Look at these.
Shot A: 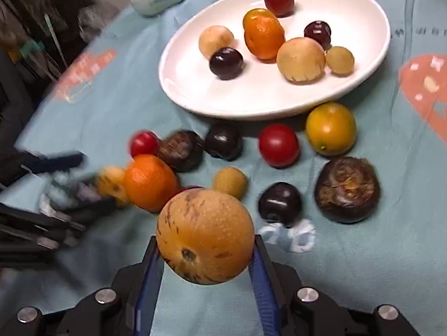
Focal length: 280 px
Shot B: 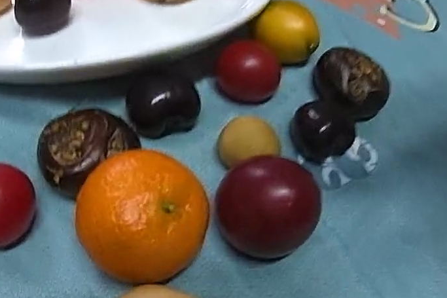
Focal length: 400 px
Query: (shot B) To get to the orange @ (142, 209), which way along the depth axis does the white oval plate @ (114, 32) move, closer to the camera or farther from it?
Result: closer
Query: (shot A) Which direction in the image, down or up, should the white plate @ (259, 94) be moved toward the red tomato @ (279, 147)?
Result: down
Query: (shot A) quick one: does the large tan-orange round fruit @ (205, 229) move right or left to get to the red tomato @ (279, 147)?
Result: right
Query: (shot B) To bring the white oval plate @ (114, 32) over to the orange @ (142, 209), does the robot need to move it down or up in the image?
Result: down
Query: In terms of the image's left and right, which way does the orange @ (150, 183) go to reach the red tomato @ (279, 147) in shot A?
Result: right
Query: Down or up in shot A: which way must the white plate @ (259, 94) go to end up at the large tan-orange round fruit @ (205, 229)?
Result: down
